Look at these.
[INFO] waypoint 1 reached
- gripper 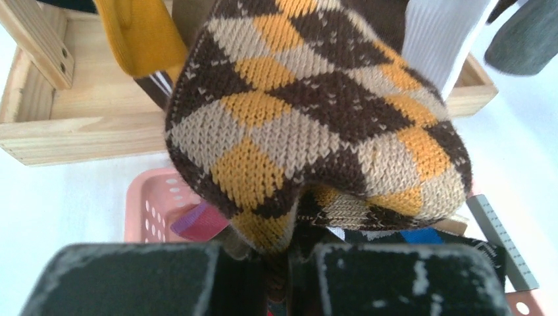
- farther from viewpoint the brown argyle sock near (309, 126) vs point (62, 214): point (62, 214)
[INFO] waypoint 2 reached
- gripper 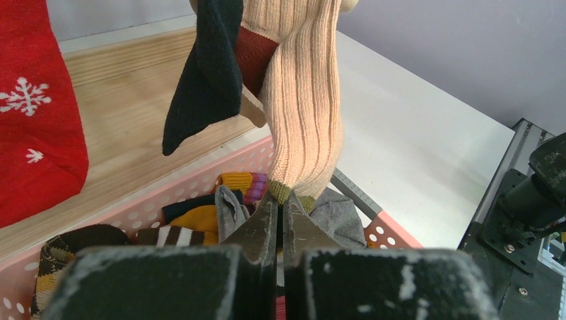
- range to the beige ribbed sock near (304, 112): 15.0cm
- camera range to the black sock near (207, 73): 14.4cm
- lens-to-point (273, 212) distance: 10.8cm
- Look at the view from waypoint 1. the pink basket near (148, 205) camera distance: 21.8cm
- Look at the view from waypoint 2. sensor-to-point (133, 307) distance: 3.0cm
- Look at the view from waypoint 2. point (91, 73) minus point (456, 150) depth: -7.8cm
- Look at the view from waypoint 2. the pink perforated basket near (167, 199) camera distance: 27.2cm
